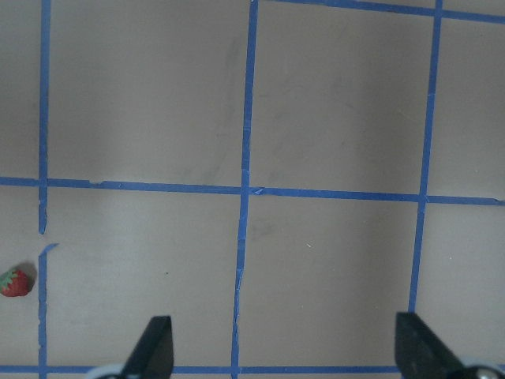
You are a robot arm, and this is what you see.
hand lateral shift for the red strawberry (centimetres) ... 29 to the left
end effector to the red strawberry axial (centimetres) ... 26
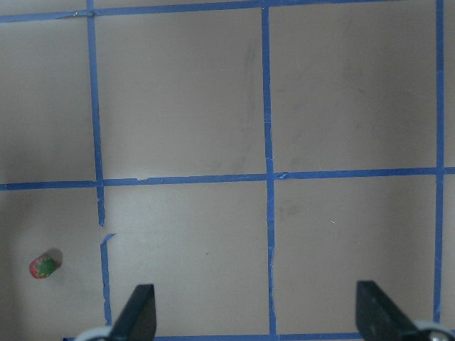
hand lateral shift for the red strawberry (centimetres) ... 28 to the left
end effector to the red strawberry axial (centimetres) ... 30
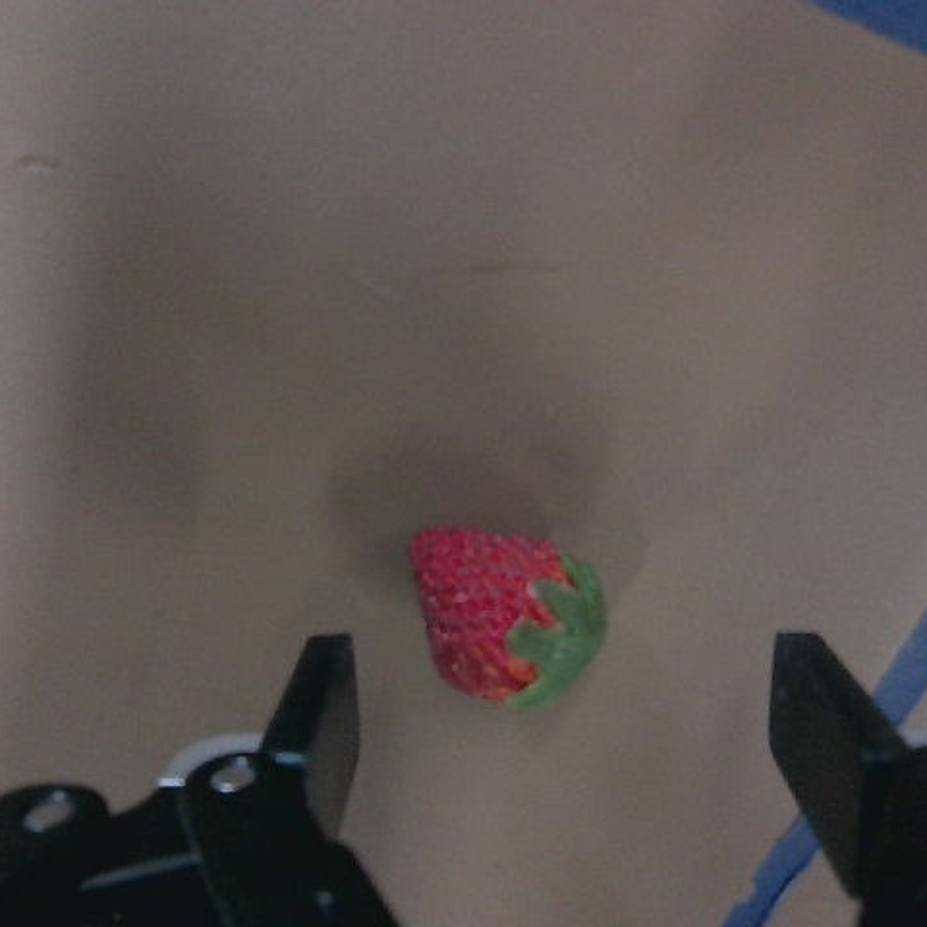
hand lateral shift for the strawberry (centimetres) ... 1 to the left
